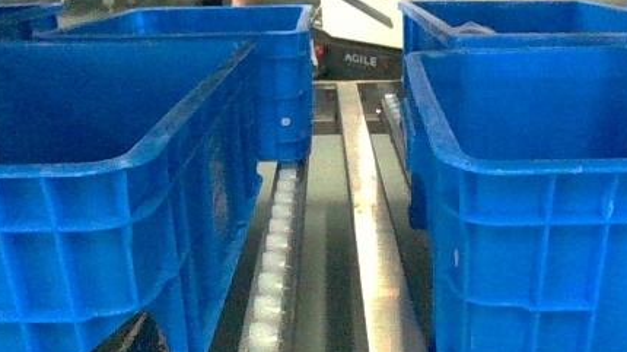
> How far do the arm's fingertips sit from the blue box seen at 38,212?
It measures 230 millimeters.
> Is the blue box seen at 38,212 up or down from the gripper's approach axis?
It's down.
